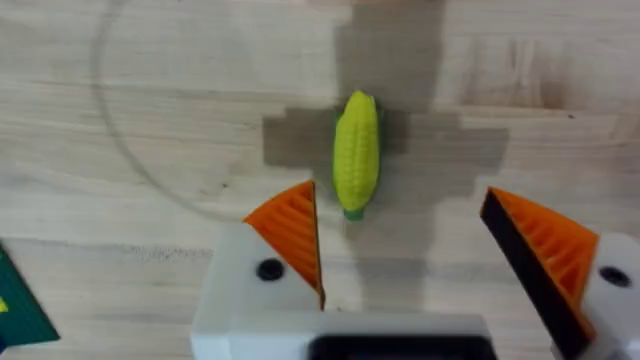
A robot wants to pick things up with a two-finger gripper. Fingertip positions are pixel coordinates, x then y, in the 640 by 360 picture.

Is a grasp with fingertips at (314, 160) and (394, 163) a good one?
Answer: Yes

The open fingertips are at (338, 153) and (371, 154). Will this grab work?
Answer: No

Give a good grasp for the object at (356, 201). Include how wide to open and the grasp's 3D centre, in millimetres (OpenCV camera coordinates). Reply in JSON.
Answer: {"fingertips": [[319, 153], [390, 154]], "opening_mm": 53, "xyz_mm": [29, -22, 276]}

